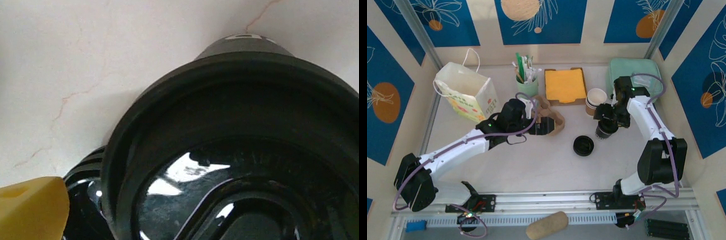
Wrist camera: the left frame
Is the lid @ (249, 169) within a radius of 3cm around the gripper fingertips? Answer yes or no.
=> Yes
